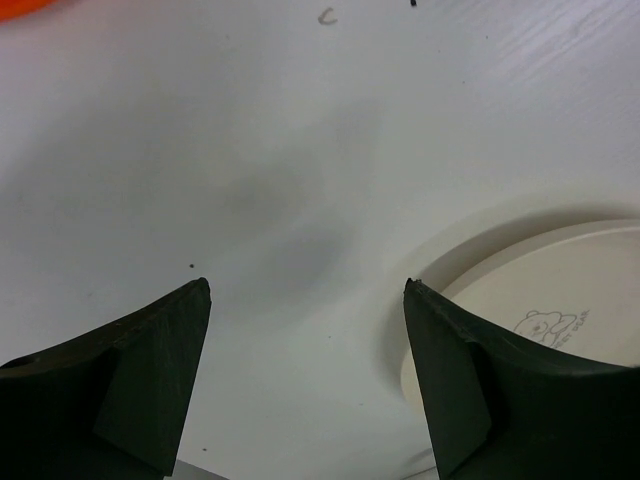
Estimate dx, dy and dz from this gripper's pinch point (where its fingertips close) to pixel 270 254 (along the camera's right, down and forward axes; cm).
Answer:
(-2.1, -1.1, 5.8)

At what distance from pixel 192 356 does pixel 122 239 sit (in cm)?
9.6

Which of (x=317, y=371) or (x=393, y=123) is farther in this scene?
(x=317, y=371)

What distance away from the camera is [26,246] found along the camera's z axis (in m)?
0.195

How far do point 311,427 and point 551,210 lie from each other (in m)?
0.241

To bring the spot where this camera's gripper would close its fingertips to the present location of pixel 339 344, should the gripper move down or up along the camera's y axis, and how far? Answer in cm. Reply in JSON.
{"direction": "down", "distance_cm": 4.9}

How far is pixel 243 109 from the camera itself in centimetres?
16.1

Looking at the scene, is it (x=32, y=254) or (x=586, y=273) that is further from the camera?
(x=586, y=273)

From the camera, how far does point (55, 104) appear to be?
156 millimetres

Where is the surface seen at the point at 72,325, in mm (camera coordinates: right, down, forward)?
(-150, 51, 231)

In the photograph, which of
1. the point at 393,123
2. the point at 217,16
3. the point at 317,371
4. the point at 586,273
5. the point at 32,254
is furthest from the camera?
the point at 317,371

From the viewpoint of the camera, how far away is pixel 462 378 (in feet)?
0.292

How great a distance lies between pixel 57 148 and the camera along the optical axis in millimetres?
166

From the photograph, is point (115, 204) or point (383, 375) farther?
point (383, 375)

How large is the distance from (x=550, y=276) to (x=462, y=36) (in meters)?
0.143

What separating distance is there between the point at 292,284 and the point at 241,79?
11.2 centimetres

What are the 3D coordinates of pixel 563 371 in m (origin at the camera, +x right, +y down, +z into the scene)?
(0.037, 0.020, 0.061)

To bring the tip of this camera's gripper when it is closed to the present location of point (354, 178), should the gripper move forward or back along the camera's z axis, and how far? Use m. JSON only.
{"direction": "forward", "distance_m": 0.034}

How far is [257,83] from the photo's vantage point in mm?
156

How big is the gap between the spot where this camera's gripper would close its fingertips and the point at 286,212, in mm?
55

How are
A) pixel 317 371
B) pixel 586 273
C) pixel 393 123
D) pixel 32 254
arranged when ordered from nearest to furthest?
pixel 393 123 → pixel 32 254 → pixel 586 273 → pixel 317 371

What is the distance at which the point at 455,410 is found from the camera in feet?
0.309

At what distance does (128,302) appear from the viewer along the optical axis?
222mm

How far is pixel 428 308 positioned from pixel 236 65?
0.377 ft

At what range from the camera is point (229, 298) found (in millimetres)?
225

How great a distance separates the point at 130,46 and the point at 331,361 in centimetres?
21.1

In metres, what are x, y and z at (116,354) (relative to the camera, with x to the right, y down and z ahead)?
(-0.044, 0.024, 0.083)
